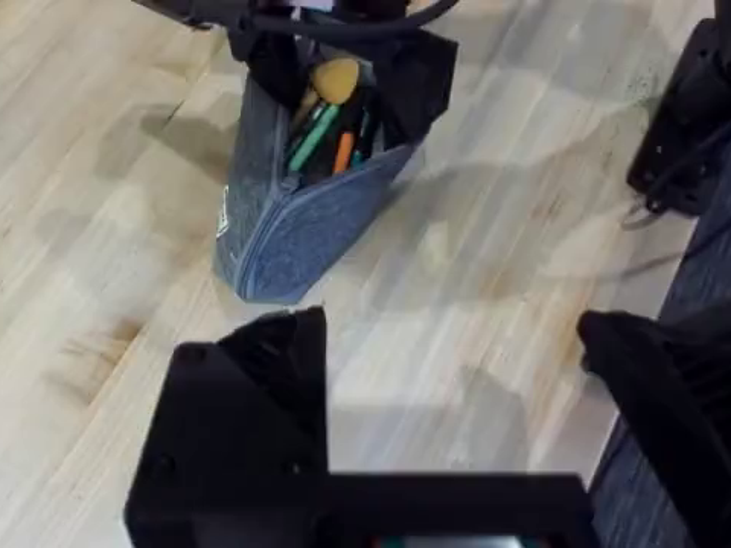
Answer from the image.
Q: which is nearer, the spot at pixel column 617, row 50 or the bag near column 302, row 229
A: the bag near column 302, row 229
Q: How far from the spot at pixel column 617, row 50 is the spot at pixel column 541, row 360 in m?
A: about 0.313 m
Q: What's the camera depth reading for the spot at pixel column 89, row 449 in m?
A: about 0.401 m
Q: How much is the distance from the bag near column 302, row 229 to the spot at pixel column 617, row 104 in m?
A: about 0.332 m
Q: Quick one: depth of the spot at pixel column 486, row 46 in m?
A: about 0.537 m
Q: How far does the spot at pixel column 617, row 104 lie from the point of view of this shot in m?
A: about 0.529 m
Q: Could you tell me how far apart the spot at pixel column 340, row 267 and the spot at pixel column 89, row 449 really are in m?
A: about 0.239 m
Q: Along the viewing direction, how far away is the spot at pixel column 399, row 235 in m?
A: about 0.473 m
